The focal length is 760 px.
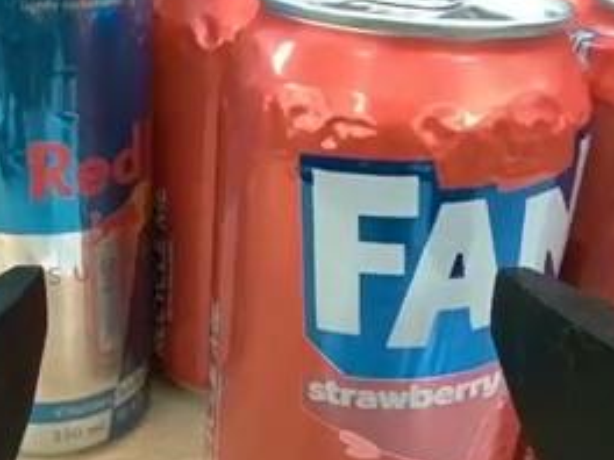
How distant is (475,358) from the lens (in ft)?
0.439

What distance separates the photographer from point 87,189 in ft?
0.525

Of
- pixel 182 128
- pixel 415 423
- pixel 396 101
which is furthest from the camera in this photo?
pixel 182 128

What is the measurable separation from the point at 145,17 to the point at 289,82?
6.0cm

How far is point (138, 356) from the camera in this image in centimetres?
19.7

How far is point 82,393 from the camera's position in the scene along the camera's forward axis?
0.180m

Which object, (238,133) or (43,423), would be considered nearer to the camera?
(238,133)

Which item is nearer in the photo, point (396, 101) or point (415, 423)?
point (396, 101)

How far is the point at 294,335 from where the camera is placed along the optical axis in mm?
134

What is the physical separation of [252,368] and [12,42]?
79 mm

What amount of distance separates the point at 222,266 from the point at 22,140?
0.050 metres

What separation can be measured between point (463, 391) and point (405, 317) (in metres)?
0.020

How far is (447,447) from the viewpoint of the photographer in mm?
141

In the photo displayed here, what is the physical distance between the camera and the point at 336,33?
118 mm

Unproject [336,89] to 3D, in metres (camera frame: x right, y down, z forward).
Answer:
(0.004, -0.022, 0.116)

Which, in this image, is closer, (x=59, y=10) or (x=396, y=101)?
(x=396, y=101)

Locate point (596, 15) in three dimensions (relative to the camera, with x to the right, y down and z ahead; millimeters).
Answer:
(55, -42, 150)

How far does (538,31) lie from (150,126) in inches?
3.73

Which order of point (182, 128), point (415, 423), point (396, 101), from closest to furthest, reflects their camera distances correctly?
point (396, 101) → point (415, 423) → point (182, 128)

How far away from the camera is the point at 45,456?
0.188 metres

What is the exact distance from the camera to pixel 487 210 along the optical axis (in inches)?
4.74

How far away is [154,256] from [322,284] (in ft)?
0.274

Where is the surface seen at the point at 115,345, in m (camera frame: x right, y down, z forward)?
(-0.048, 0.028, 0.184)
